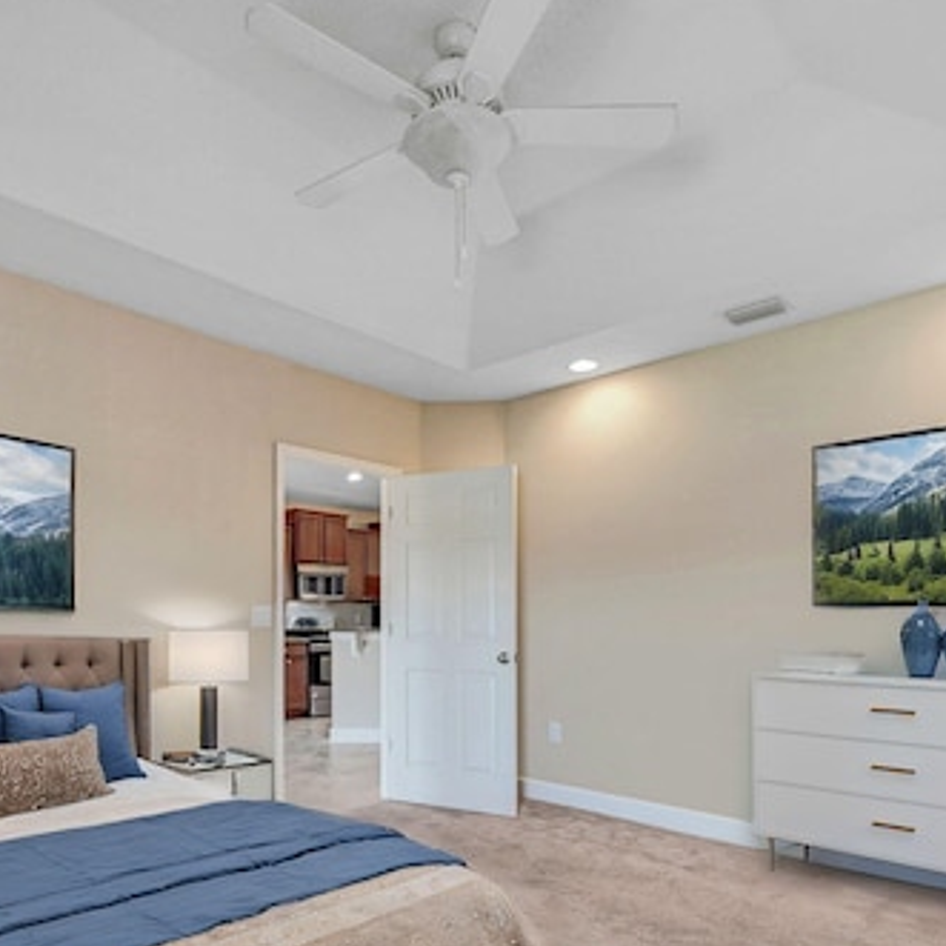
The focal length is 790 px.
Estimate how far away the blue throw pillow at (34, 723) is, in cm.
289.8
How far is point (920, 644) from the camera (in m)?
3.375
